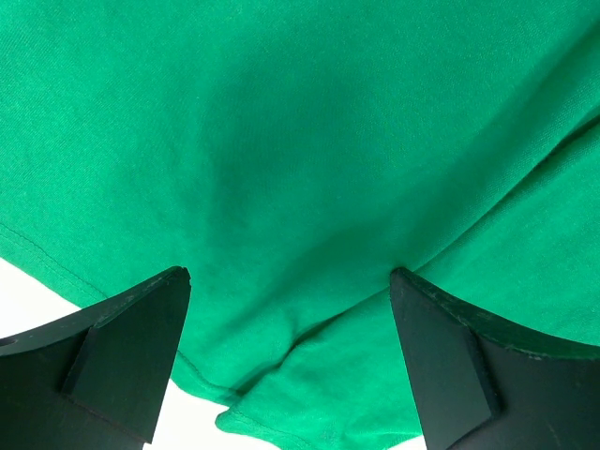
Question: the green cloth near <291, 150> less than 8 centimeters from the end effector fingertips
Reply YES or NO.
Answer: YES.

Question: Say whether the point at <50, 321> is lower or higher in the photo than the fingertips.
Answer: Lower.

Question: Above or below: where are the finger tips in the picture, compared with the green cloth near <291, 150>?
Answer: Below.

